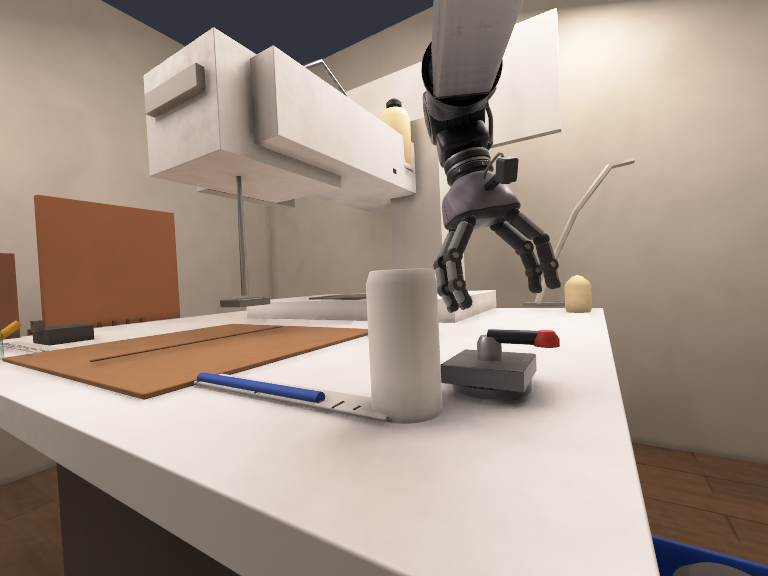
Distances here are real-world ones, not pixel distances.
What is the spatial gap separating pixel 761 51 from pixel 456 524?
7.602 feet

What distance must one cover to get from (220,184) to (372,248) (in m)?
1.574

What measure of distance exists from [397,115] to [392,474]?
51.65 inches

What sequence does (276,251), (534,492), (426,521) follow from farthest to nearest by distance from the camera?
(276,251) > (534,492) > (426,521)

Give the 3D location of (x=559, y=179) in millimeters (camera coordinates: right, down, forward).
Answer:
(950, -587, 1892)

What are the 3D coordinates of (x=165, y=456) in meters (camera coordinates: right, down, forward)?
(-0.176, 0.136, 0.282)

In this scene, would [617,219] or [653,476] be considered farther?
[617,219]

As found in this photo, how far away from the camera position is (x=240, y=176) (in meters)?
0.935

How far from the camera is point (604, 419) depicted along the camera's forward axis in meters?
0.312

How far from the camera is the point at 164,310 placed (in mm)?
1614

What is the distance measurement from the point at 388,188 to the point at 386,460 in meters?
1.144

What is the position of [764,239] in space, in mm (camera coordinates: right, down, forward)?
(1632, -208, 1500)

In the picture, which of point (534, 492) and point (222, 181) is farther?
point (222, 181)

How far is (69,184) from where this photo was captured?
1901 millimetres

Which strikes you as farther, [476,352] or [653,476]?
[653,476]

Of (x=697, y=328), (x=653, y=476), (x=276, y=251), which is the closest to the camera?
(x=653, y=476)

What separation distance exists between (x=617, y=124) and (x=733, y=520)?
67.21 inches

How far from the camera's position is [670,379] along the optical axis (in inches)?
66.35

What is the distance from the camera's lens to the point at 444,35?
0.275 m

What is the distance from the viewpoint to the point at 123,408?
1.325 ft

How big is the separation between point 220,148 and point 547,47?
1457 mm

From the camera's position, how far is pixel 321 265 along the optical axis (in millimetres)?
2785

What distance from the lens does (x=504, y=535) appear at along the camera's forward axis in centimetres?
17.9
